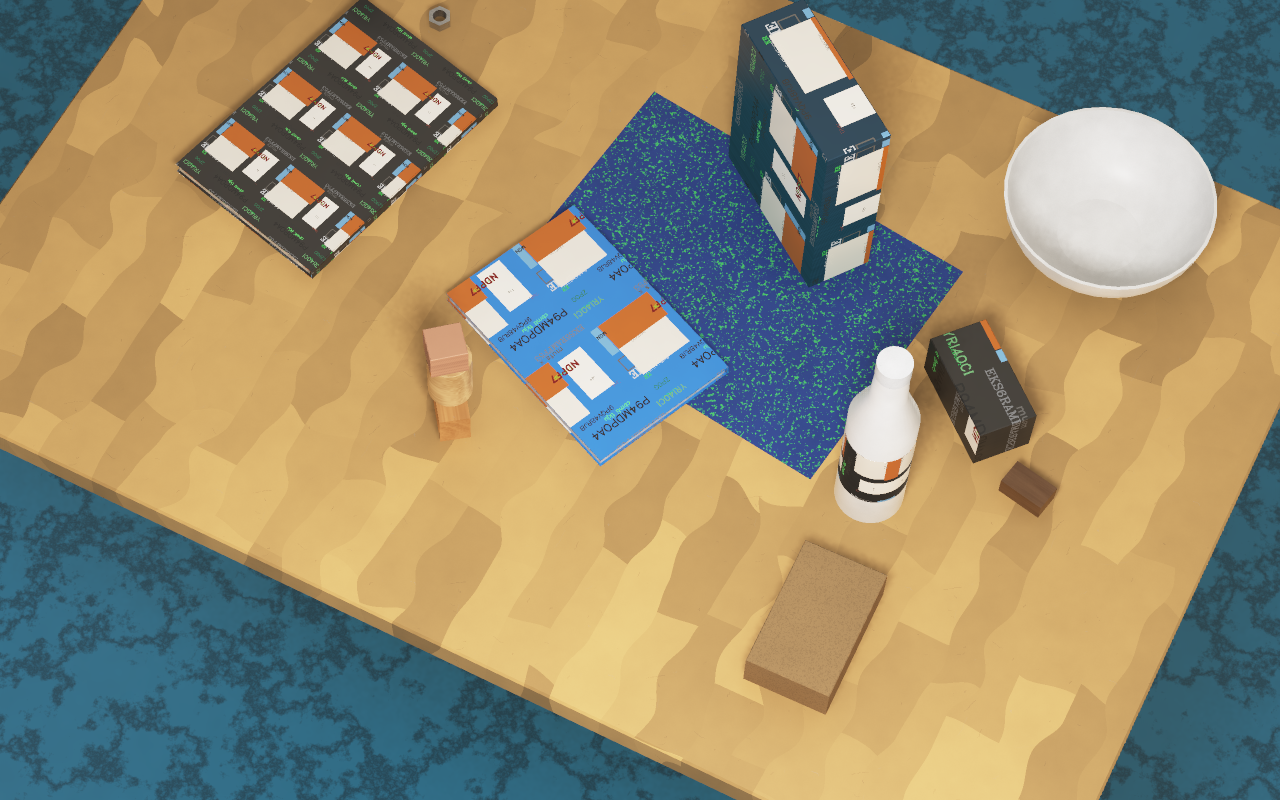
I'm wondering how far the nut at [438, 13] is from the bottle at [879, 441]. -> 2ft
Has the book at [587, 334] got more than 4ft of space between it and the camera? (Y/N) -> Y
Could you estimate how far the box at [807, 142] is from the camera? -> 9ft
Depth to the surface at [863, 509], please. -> 9ft
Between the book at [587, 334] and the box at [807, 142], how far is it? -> 1ft
